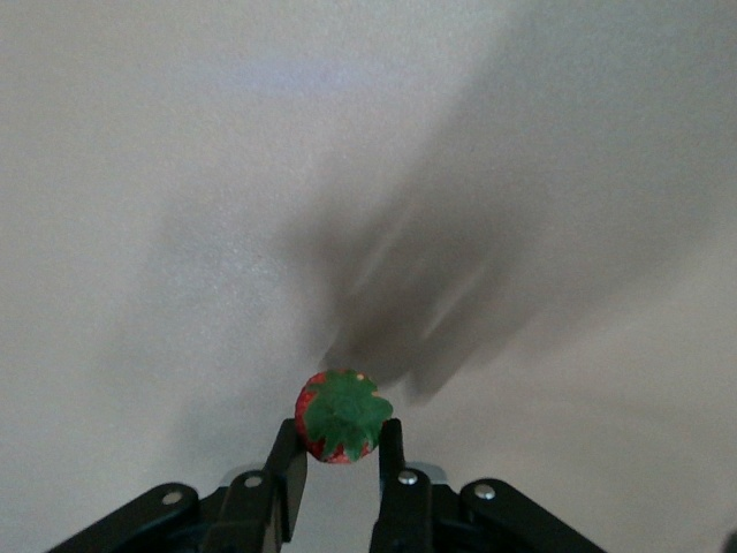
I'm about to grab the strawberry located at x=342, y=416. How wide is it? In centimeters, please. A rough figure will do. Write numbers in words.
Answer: Three centimetres
